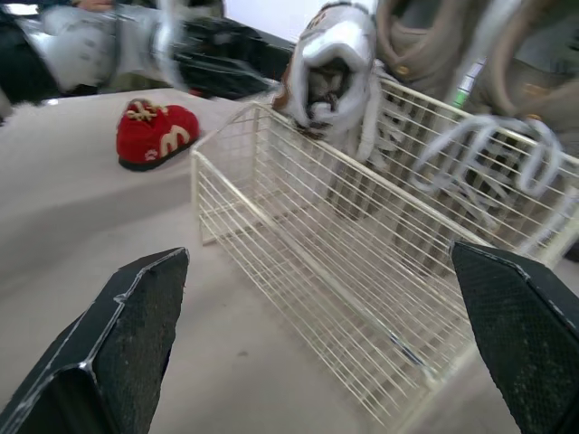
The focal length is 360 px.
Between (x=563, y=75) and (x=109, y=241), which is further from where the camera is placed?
(x=109, y=241)

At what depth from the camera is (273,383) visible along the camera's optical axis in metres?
0.242

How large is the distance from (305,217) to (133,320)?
1.063 ft

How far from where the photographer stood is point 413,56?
0.837 feet

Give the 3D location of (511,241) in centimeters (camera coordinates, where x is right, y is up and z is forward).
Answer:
(16.0, -1.6, 25.3)

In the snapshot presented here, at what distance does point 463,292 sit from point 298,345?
0.630 ft

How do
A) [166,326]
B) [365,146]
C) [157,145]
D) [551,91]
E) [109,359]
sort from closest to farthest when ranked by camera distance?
[109,359] < [166,326] < [551,91] < [365,146] < [157,145]

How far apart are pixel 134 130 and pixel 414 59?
0.316 meters

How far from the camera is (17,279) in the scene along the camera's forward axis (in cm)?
28.4

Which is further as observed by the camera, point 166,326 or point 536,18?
point 536,18

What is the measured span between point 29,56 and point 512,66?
325 mm

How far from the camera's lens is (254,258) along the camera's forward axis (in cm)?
33.2

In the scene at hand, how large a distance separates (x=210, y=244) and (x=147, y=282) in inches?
10.57

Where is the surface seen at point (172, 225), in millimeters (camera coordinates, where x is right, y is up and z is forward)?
(-117, -6, 355)

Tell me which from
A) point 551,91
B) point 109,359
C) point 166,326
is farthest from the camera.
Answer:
point 551,91

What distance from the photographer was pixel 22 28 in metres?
0.244

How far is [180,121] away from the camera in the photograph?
0.455 metres

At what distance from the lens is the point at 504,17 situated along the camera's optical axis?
9.04 inches

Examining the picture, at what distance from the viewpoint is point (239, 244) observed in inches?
13.59

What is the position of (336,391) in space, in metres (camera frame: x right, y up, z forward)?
(0.032, -0.118, 0.242)

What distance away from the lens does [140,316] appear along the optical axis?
0.072m

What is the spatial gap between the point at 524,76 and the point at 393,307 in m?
0.197

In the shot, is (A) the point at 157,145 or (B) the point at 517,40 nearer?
(B) the point at 517,40
